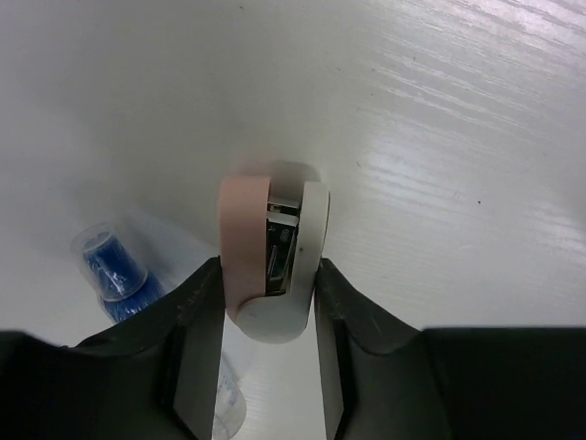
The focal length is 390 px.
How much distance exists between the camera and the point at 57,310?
7.29 inches

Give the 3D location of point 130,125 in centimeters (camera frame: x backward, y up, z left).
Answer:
(-12.6, 3.1, 5.3)

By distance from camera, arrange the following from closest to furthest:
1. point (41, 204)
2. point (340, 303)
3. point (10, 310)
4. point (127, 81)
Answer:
point (340, 303) < point (127, 81) < point (41, 204) < point (10, 310)

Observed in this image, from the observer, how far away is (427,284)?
6.50 inches

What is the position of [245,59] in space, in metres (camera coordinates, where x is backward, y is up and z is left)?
(-0.112, 0.047, 0.014)

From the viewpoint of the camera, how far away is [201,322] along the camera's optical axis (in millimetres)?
101

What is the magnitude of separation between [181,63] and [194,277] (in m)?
0.064

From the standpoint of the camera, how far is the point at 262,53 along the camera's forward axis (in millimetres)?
111

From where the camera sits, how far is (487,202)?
0.457 feet

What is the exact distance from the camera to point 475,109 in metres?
0.119

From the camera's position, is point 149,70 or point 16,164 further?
point 16,164

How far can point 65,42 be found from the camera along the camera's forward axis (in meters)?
0.111

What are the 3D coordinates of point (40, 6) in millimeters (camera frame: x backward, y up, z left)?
(-105, 59, 70)

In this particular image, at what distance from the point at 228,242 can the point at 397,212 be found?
6.3 centimetres

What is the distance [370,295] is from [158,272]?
0.092 m

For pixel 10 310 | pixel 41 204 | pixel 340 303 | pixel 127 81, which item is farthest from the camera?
pixel 10 310

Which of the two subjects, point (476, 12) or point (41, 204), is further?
point (41, 204)

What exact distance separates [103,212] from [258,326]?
74mm

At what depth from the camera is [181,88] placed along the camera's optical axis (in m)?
0.118

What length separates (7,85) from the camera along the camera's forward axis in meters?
0.119

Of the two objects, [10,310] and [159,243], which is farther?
[10,310]

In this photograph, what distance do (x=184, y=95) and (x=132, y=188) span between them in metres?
0.043

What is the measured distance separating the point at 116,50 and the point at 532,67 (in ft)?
0.395
